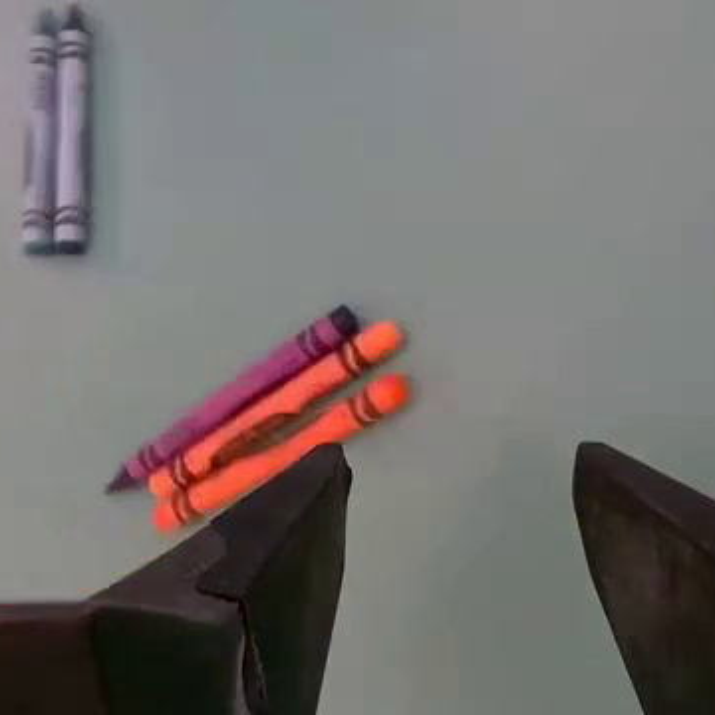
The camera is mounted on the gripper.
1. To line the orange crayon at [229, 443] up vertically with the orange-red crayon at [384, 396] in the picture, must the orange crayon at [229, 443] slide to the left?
no
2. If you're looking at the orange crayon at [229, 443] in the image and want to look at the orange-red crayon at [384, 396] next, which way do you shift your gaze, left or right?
right
